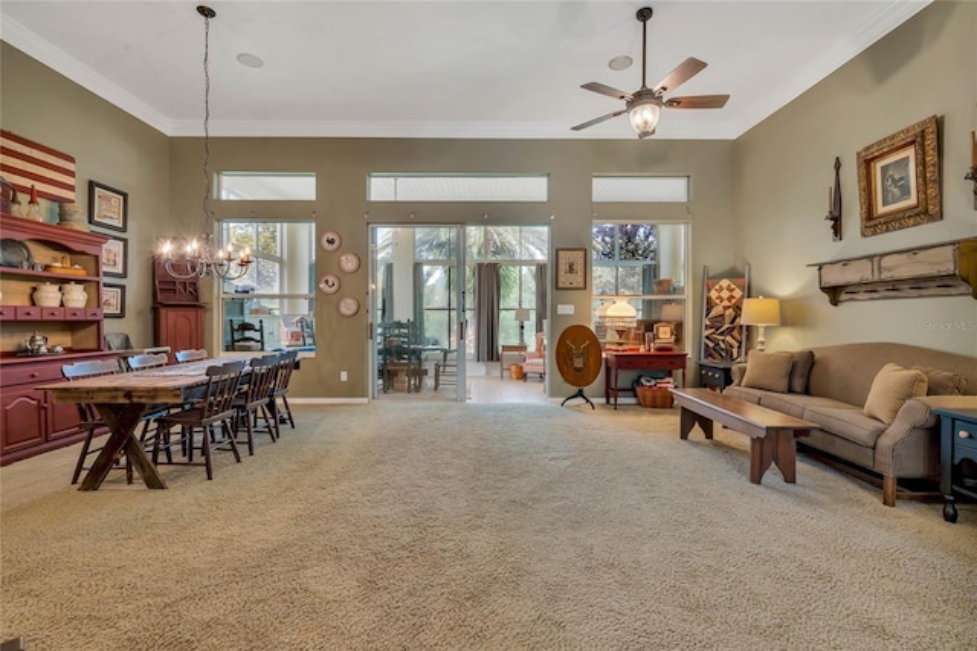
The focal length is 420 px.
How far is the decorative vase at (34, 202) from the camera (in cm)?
372.3
